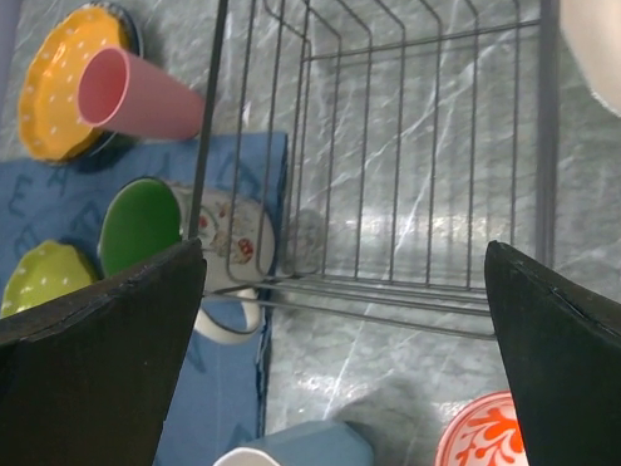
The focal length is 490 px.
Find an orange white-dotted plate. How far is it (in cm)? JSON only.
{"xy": [53, 132], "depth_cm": 60.2}
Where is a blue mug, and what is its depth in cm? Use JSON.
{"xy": [315, 457], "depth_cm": 31.8}
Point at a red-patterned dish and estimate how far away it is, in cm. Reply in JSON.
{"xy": [482, 461], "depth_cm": 32.0}
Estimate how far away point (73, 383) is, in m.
0.083
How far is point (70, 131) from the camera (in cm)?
58.8
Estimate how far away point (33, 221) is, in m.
0.649
